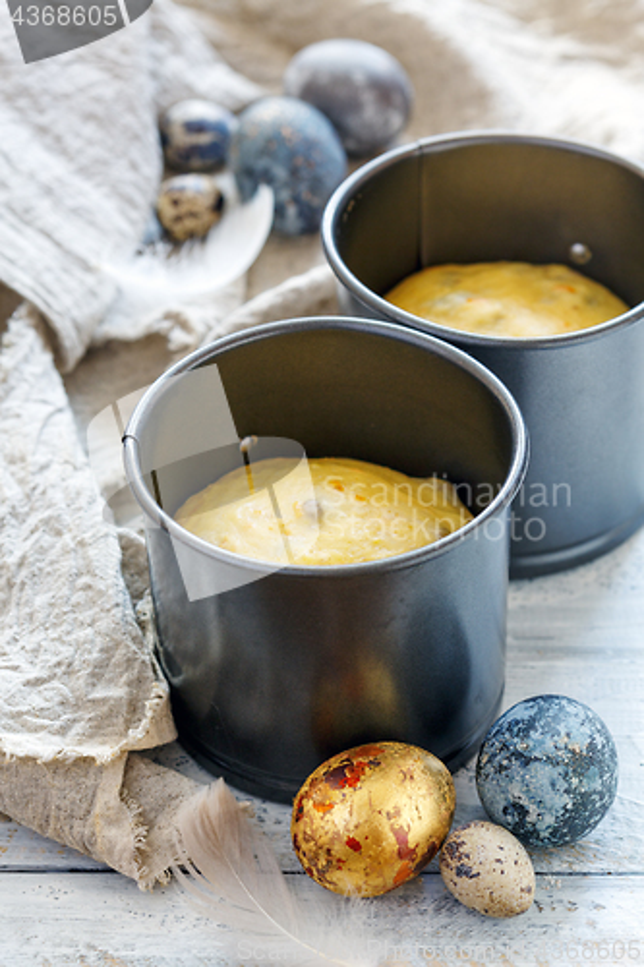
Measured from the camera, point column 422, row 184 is 61.6 centimeters away.
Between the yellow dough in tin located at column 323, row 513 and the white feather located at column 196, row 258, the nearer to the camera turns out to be the yellow dough in tin.
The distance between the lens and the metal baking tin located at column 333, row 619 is 44.1 centimeters.
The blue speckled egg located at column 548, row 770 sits 45.3 centimeters from the camera.
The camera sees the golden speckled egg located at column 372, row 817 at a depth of 43.8 centimeters.
